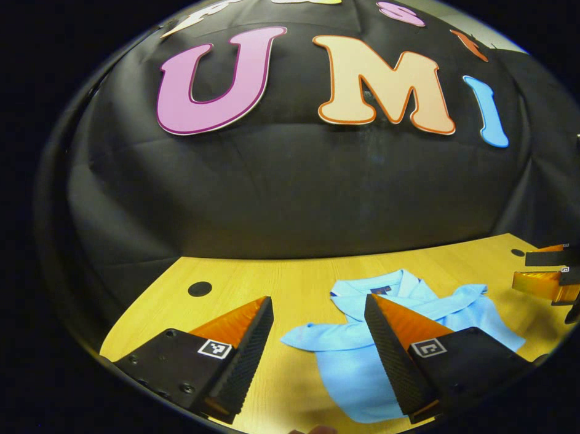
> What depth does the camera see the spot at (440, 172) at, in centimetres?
34.6 centimetres
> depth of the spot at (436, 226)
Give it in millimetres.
391 millimetres
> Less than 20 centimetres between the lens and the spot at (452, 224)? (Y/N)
N
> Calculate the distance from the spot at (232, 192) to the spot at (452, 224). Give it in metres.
0.547 metres
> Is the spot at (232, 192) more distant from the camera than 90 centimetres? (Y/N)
N
